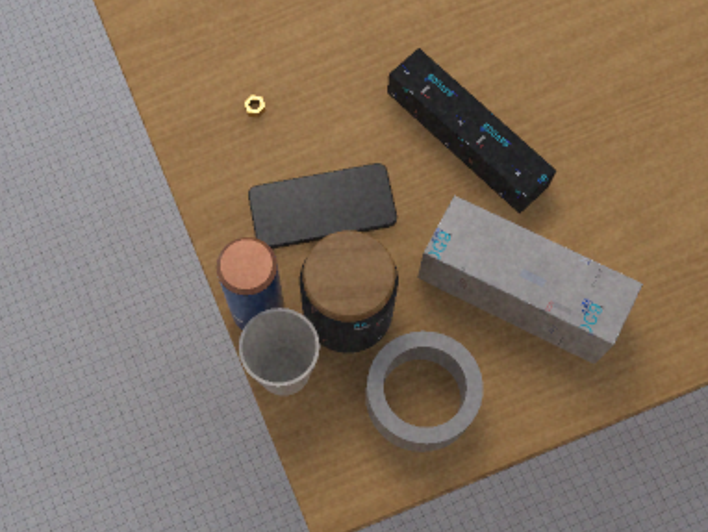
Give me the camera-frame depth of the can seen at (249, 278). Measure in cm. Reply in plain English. From the look of it, the can seen at (249, 278) is 84.4 centimetres from the camera.
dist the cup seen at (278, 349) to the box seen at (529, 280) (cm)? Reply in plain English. The vector from the cup seen at (278, 349) to the box seen at (529, 280) has a length of 24.5 centimetres.
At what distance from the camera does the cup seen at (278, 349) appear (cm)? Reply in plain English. The cup seen at (278, 349) is at a depth of 95.8 centimetres.
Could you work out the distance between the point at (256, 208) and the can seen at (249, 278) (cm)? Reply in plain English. Taking depth into account, the point at (256, 208) and the can seen at (249, 278) are 17.3 centimetres apart.
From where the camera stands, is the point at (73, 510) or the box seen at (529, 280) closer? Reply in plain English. Looking at the point at (73, 510) and the box seen at (529, 280), what sits nearer the lens is the box seen at (529, 280).
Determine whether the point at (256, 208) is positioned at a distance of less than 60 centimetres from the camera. No
